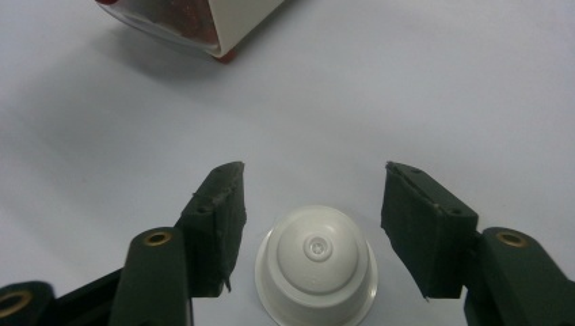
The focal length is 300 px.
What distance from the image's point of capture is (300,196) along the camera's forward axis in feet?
0.501

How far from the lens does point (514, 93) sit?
0.599 feet

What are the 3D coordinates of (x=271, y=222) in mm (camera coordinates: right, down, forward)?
(-7, 29, 146)

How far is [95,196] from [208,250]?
0.122m

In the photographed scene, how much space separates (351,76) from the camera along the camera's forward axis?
196 mm

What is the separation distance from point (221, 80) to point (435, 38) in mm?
156

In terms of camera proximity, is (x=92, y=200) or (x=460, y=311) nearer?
(x=460, y=311)

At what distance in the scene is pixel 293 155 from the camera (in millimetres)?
166

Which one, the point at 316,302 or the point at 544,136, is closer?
the point at 316,302

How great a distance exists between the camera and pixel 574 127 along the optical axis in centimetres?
16.7

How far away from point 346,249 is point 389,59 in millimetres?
150

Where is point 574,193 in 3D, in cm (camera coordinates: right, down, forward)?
(14.4, 1.5, 14.7)

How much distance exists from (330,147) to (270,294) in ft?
0.277

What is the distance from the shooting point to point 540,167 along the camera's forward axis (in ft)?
0.509

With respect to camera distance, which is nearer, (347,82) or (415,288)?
(415,288)

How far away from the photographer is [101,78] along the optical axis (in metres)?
0.207

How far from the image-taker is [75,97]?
0.199 m
